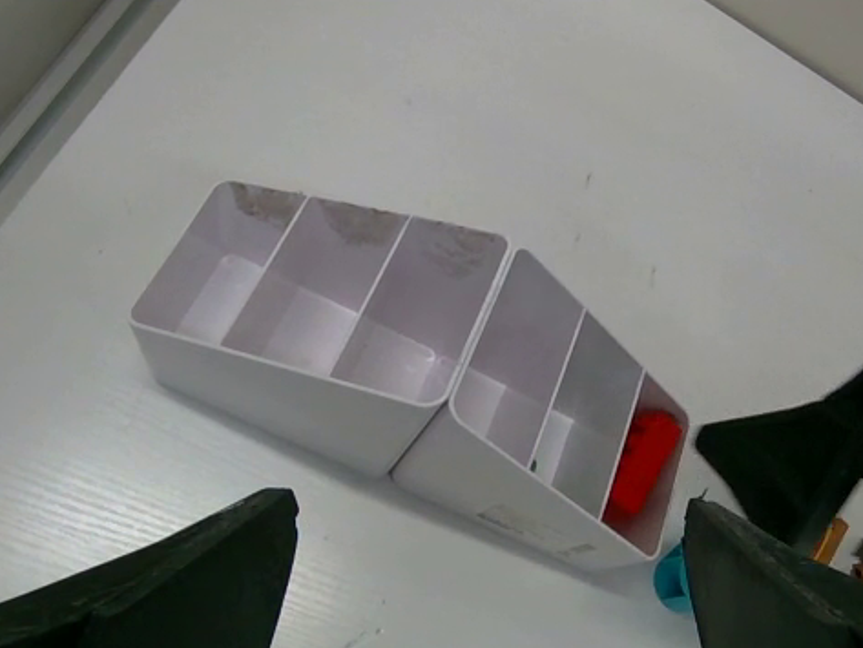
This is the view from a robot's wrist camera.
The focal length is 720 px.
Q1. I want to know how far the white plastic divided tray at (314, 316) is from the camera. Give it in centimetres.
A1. approximately 42.2 cm

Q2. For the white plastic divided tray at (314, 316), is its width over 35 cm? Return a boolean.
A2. false

